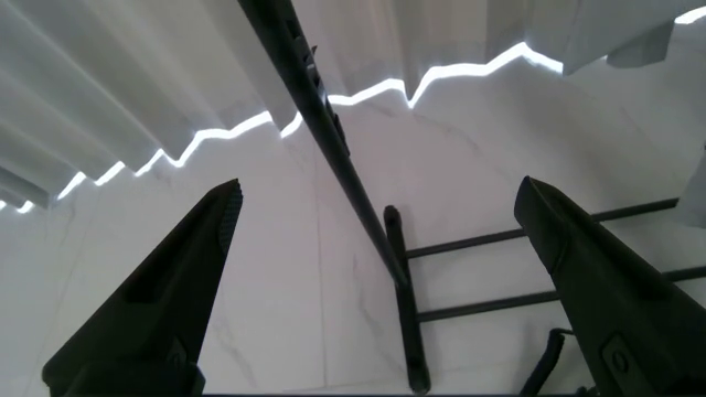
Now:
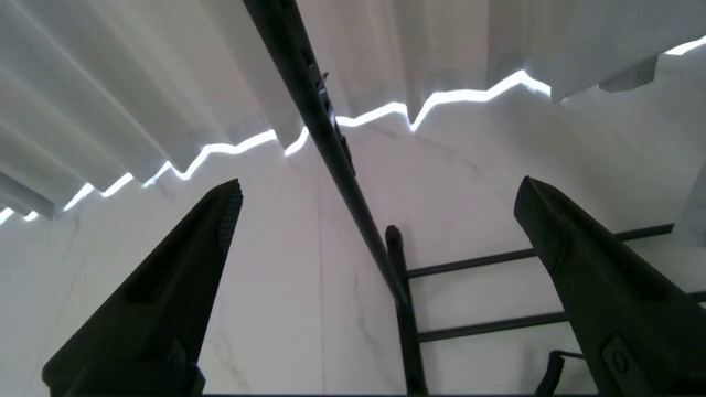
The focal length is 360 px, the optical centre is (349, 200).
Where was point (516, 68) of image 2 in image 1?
[517, 41]
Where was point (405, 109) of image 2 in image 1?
[402, 86]
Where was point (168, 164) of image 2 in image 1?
[160, 152]
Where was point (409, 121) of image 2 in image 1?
[407, 98]
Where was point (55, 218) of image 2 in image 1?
[50, 207]
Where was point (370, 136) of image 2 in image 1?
[366, 114]
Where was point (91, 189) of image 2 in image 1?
[83, 177]
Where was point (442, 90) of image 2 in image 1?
[440, 65]
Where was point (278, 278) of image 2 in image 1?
[276, 262]
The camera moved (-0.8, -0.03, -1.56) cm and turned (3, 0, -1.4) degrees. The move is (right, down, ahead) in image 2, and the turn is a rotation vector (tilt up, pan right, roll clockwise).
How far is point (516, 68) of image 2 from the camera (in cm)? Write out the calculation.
Same point in image 1: (517, 41)
Lens distortion: small
With the camera's turn undone = (517, 41) rotated by (-3, 0, 1.4) degrees = (517, 67)
Shift in x = 517 − 516 = 1 px, too small to triangulate
Estimated depth ≈ 109.3 cm
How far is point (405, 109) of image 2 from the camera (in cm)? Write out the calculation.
Same point in image 1: (402, 86)
Lens distortion: small
With the camera's turn undone = (402, 86) rotated by (-3, 0, 1.4) degrees = (404, 108)
Shift in x = 404 − 405 = -1 px, too small to triangulate
Estimated depth ≈ 112.9 cm
